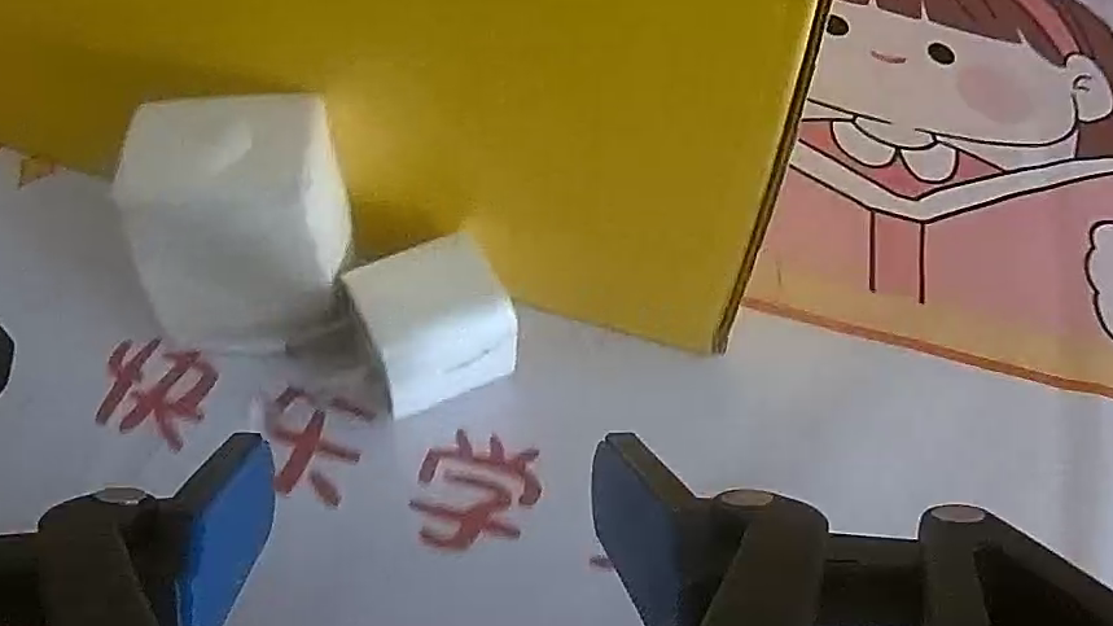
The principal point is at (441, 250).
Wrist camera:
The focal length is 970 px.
Relative to the camera, what is the 3D location of the small white charger plug? Give three values in millimetres along the axes x forward, y right, z down.
=> [186, 2, 18]
Hey, could you tell me where the white tissue pack sits relative to the gripper camera? Give me x, y, z in millimetres, with the axes defined as x forward, y right, z down.
=> [178, -34, -4]
